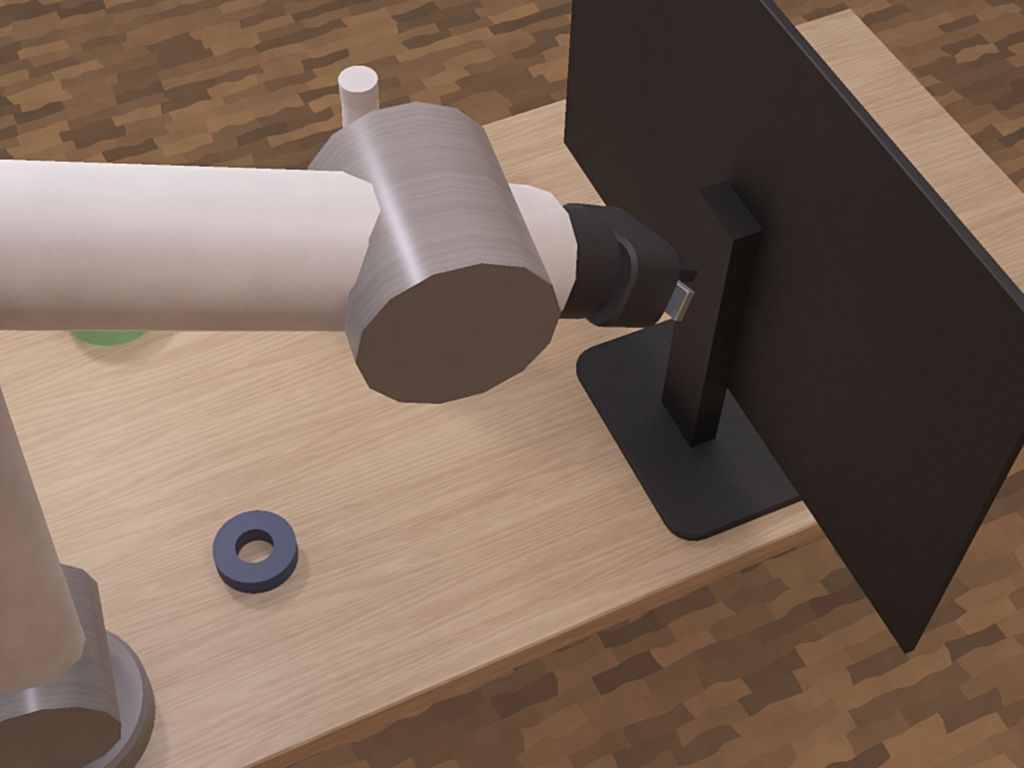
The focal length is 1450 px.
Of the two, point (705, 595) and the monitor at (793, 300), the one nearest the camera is the monitor at (793, 300).
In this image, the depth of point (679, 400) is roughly 126 cm.
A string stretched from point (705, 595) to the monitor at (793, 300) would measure 101 cm.
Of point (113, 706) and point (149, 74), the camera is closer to point (113, 706).
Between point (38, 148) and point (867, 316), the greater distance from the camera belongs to point (38, 148).
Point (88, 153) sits 248 cm from the camera.
